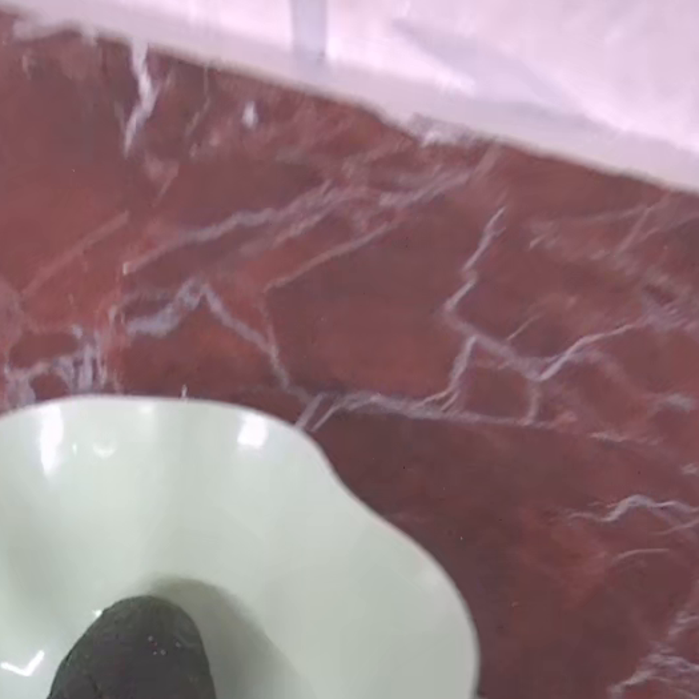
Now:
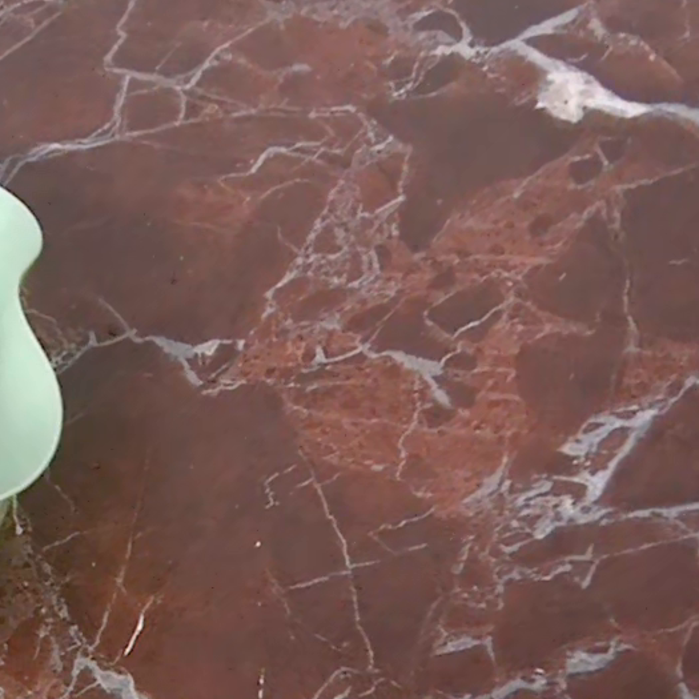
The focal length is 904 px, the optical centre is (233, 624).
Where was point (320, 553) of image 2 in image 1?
out of view
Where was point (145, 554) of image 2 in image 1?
out of view
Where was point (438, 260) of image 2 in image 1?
out of view
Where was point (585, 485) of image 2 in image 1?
out of view
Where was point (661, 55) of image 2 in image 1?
out of view
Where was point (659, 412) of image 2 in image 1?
out of view
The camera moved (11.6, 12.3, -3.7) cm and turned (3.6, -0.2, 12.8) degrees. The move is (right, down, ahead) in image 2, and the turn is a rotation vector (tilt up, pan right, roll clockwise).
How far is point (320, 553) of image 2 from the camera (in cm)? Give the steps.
Same point in image 1: out of view, so can't triangulate
Depth ≈ 28.8 cm
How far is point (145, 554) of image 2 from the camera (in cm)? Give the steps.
Same point in image 1: out of view, so can't triangulate
Depth ≈ 30.4 cm
